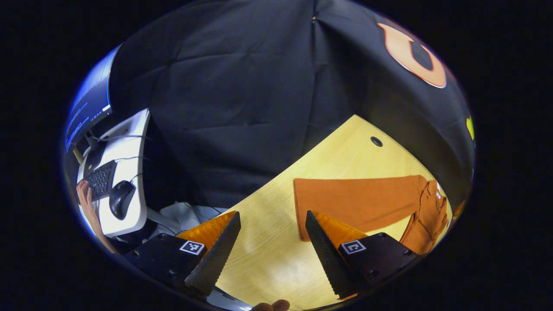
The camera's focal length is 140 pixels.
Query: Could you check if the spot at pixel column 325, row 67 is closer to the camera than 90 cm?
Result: Yes.
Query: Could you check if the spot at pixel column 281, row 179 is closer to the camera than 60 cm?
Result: Yes.
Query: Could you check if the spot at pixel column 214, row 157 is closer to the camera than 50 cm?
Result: No.
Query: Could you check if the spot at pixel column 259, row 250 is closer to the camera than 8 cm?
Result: No.
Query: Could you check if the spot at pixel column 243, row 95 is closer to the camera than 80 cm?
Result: Yes.
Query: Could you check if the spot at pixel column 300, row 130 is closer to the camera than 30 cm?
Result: No.
